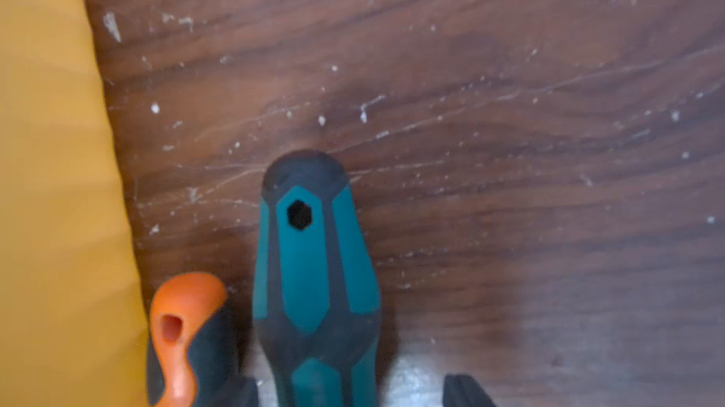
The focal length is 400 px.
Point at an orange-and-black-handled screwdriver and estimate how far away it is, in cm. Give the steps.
Position in the image: (191, 368)
Edges: (147, 364), (237, 364)
Size in the image = 237 − 147 = 90 px
Real size ≈ 2.3 cm
Distance from the camera = focal length × real size / size in the image = 400 × 2.3 / 90 = 10.2 cm
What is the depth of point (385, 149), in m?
0.112
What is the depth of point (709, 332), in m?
0.097
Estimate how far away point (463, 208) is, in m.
0.108
